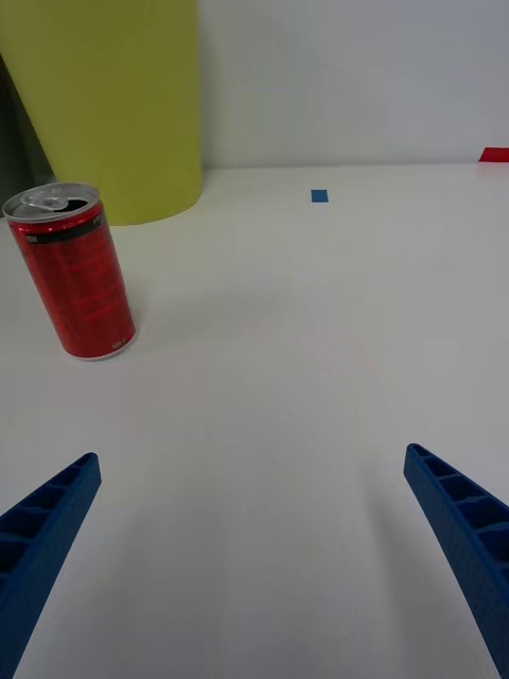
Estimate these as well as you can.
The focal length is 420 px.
* **the red can long side:** 11.0cm
* **the red can grasp width:** 4.9cm
* **distance from camera to the red can:** 22.5cm
